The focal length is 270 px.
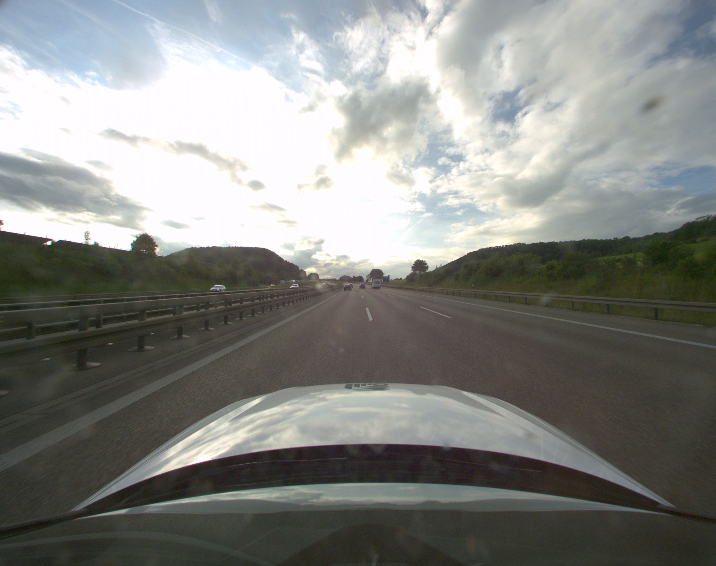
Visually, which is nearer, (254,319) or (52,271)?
(254,319)

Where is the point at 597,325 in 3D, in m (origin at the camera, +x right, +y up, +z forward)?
(7.67, -1.43, 8.75)

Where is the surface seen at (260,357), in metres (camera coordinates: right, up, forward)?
(-2.13, -1.55, 5.58)

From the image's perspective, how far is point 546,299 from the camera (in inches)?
708

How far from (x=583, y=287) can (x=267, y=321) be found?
21349mm

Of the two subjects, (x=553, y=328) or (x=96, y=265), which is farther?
(x=96, y=265)

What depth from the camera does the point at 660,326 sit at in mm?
8460

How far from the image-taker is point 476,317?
37.7 feet

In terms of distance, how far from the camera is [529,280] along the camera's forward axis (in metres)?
27.0

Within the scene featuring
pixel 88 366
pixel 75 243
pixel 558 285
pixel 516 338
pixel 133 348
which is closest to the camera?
pixel 88 366

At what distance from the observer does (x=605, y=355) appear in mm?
5303

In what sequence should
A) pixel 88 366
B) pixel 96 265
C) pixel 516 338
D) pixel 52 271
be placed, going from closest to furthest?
pixel 88 366 → pixel 516 338 → pixel 52 271 → pixel 96 265

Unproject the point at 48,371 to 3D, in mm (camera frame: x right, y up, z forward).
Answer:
(-5411, -1529, 4604)

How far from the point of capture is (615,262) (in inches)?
811

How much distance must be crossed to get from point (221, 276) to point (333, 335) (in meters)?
81.1

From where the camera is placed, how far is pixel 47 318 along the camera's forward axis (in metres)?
4.23

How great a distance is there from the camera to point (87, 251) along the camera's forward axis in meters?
37.6

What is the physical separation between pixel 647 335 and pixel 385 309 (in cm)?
1013

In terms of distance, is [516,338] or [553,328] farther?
[553,328]

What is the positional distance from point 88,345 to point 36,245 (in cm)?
4481

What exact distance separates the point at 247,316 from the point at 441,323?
334 inches

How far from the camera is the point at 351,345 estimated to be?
259 inches

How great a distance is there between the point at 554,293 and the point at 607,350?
622 inches
